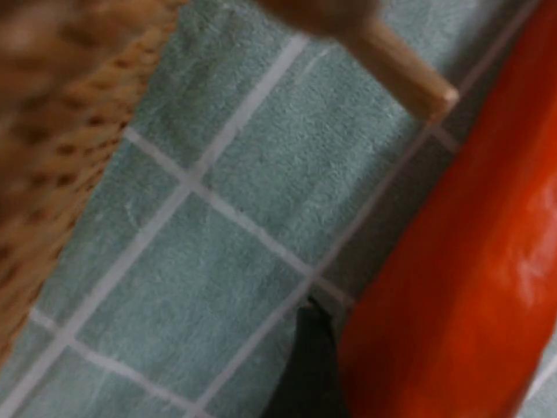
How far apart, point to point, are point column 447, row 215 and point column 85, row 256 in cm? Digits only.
8.3
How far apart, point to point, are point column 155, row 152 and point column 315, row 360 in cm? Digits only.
6.1
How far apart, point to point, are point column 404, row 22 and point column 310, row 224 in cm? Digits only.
5.2
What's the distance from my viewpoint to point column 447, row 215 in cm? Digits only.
11.1
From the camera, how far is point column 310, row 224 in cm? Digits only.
13.1
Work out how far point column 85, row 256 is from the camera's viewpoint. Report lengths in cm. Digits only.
12.4
